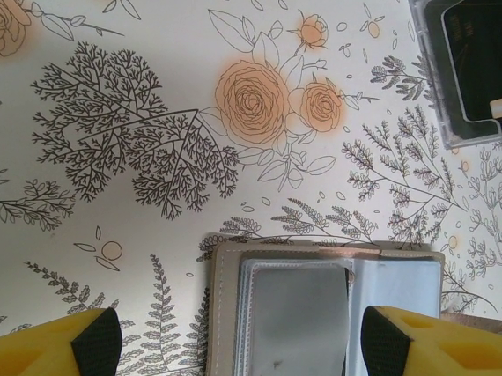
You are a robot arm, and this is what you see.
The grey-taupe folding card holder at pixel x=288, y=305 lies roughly 6cm from the fingertips.
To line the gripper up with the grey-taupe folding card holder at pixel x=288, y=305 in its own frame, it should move 2cm right and 4cm down.
